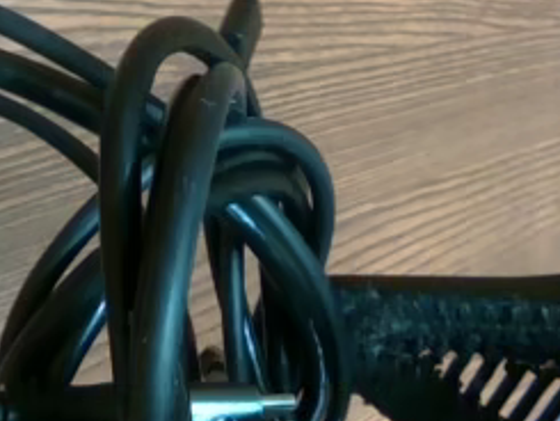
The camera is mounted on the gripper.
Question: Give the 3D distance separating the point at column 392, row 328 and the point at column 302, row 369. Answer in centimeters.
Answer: 1.8 centimetres

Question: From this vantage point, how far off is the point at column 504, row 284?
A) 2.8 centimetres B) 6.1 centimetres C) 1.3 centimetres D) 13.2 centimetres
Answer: D)

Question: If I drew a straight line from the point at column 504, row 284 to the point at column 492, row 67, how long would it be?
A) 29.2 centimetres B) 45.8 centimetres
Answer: B)

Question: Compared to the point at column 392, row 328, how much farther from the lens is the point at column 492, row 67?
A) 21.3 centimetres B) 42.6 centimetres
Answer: B)

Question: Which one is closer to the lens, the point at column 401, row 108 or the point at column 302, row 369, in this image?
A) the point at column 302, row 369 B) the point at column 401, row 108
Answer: A)

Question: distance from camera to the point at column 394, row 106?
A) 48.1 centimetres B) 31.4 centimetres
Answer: A)

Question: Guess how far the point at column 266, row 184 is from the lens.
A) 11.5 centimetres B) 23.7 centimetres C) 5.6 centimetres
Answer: A)

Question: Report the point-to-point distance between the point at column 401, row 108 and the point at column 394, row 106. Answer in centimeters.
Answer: 0.7 centimetres

